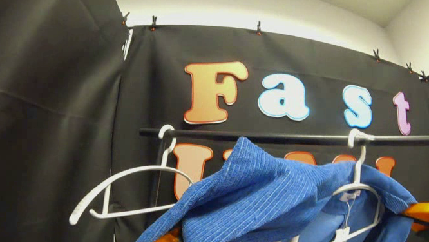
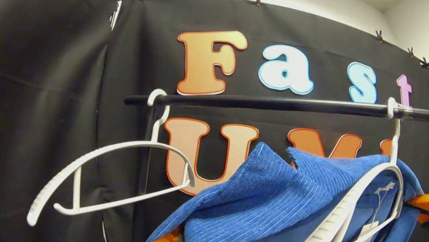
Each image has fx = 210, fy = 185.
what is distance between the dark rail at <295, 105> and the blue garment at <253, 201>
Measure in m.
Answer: 0.165 m
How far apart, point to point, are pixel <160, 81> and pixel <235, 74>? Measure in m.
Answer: 0.303 m
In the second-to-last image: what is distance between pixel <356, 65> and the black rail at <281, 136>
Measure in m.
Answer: 1.093 m
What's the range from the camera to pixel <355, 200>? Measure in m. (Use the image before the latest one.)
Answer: 0.240 m
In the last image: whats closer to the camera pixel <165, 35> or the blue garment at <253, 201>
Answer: The blue garment at <253, 201>
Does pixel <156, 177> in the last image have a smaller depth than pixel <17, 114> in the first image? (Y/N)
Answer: N
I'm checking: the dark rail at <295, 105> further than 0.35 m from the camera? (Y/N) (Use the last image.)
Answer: N
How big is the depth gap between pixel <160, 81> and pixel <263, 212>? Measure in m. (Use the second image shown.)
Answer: 0.677 m
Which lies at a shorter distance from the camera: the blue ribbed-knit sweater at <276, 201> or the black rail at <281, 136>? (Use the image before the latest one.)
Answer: The blue ribbed-knit sweater
